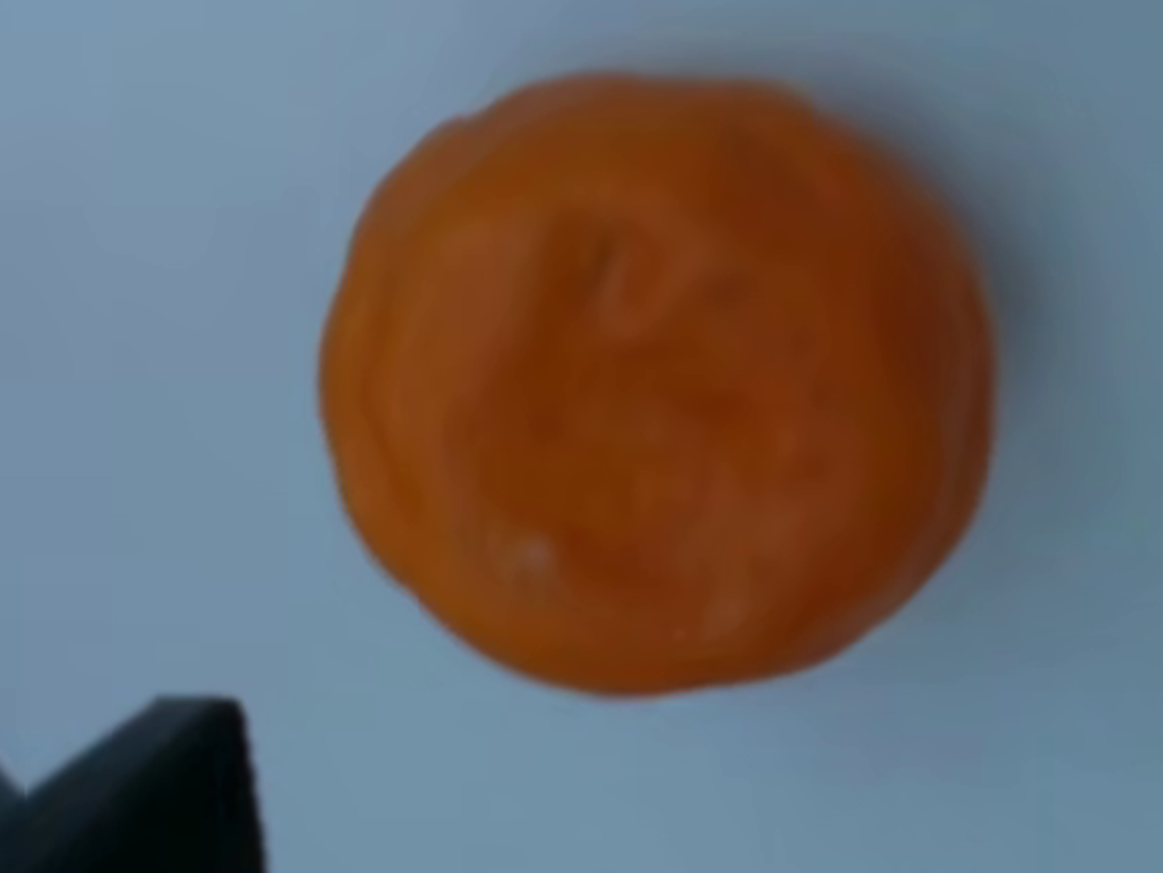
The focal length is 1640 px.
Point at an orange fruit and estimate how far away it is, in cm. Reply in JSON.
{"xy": [658, 365], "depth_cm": 16.5}
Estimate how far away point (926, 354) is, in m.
0.173
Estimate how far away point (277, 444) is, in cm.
22.3
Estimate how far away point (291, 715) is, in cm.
23.3
